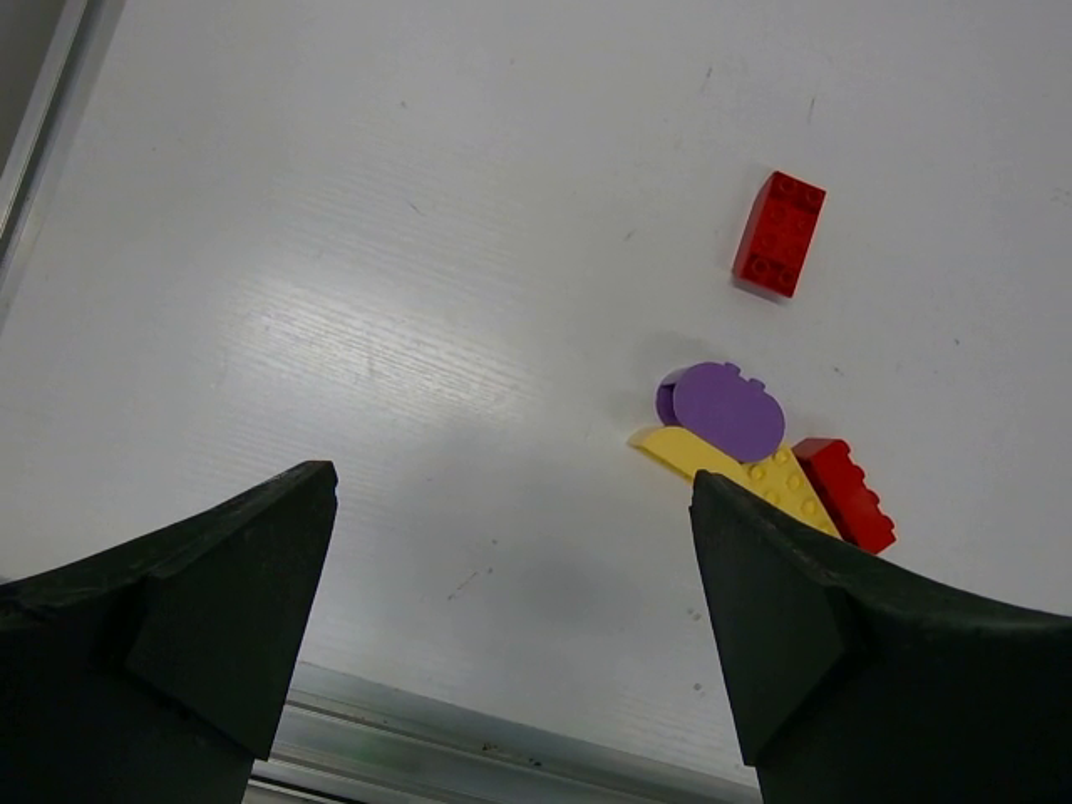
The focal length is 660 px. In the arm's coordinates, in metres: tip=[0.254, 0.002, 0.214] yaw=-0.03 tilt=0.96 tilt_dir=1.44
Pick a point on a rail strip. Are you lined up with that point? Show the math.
Rail strip: pixel (419, 737)
Spot straight below the gripper: (474, 464)
Error right in the picture ≈ -0.028 m
Error up in the picture ≈ -0.144 m
Picture right, in the arm's axes = (cos(yaw), sin(yaw)) = (cos(-0.03), sin(-0.03)) = (1.000, -0.030)
Picture up, in the arm's axes = (-sin(yaw), cos(yaw)) = (0.030, 1.000)
Move = error right × picture right + error up × picture up = -0.028 × (1.000, -0.030) + (-0.144) × (0.030, 1.000) = (-0.032, -0.143) m
New position = tip + move = (0.254, 0.002) + (-0.032, -0.143) = (0.222, -0.141) m
Length of the move = √((-0.032)² + (-0.143)²) = 0.147 m
Lined up (within 0.02 m)? 0.147 ≥ 0.02, so no
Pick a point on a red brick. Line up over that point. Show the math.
Red brick: pixel (779, 233)
Spot straight below the gripper: (474, 464)
Error right in the picture ≈ 0.161 m
Error up in the picture ≈ 0.126 m
Picture right, in the arm's axes = (cos(yaw), sin(yaw)) = (cos(-0.03), sin(-0.03)) = (1.000, -0.030)
Picture up, in the arm's axes = (-sin(yaw), cos(yaw)) = (0.030, 1.000)
Move = error right × picture right + error up × picture up = 0.161 × (1.000, -0.030) + 0.126 × (0.030, 1.000) = (0.165, 0.121) m
New position = tip + move = (0.254, 0.002) + (0.165, 0.121) = (0.419, 0.123) m
Length of the move = √(0.165² + 0.121²) = 0.205 m
Lined up to begin with (within 0.02 m)? 0.205 ≥ 0.02, so no
